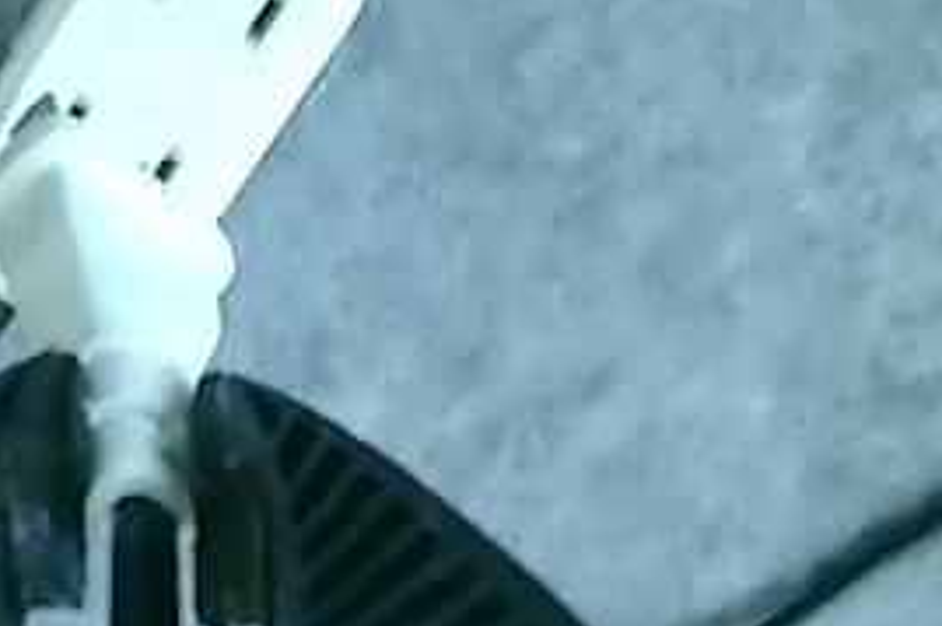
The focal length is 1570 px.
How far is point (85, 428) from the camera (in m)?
0.124
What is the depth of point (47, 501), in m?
0.112
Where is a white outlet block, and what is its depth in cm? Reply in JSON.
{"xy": [197, 8], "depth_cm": 17.1}
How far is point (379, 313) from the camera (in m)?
0.204
